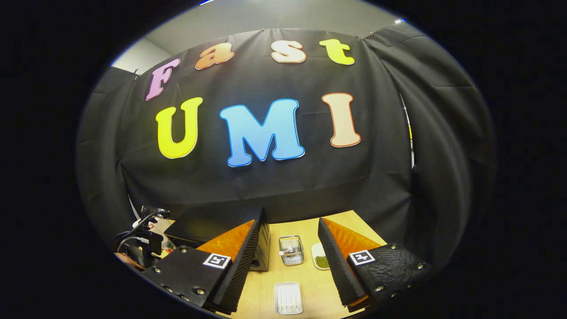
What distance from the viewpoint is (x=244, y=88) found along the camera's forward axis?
551 mm

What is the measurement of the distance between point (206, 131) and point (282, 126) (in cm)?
34.9

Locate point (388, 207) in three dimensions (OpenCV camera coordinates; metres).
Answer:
(0.581, 0.281, 0.595)

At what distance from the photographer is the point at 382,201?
62.1 centimetres

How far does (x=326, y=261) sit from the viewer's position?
35.0cm

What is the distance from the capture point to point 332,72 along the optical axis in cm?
56.6

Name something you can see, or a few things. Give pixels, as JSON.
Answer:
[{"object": "wire basket", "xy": [290, 250]}]

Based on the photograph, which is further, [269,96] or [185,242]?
[269,96]

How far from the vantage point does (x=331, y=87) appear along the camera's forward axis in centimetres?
57.9

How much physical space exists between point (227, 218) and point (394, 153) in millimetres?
865

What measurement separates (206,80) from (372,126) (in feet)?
2.925

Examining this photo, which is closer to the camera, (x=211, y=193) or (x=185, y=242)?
(x=185, y=242)

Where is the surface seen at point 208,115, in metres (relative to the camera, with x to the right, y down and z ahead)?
(-0.350, -0.248, 0.551)

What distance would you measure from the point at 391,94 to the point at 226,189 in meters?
1.052

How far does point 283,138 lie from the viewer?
605mm

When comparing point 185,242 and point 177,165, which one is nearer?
point 185,242

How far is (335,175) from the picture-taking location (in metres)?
0.642

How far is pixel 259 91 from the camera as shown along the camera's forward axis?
56.1 cm
